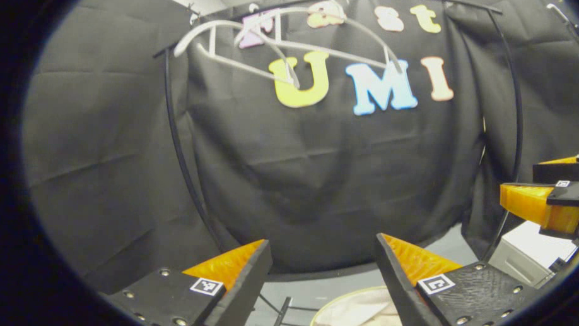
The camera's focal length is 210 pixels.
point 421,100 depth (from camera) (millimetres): 743
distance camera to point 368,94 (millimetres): 798
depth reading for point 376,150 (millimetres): 831
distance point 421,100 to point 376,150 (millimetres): 353
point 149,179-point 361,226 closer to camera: point 149,179
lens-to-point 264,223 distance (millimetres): 994
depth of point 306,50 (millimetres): 815
